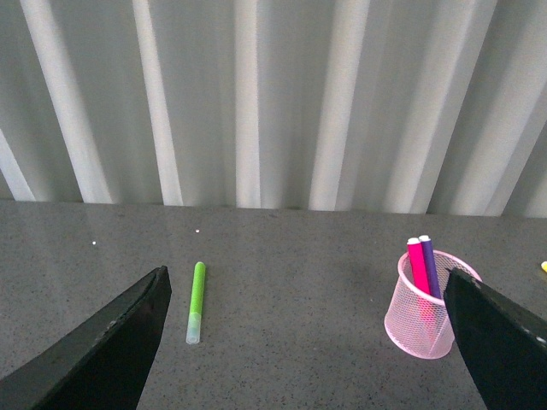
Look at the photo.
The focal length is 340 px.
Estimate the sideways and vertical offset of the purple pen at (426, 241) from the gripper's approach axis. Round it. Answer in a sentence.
It's 17 cm right and 16 cm down in the gripper's frame.
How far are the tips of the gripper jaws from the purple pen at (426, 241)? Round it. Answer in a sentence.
I estimate 33 cm.
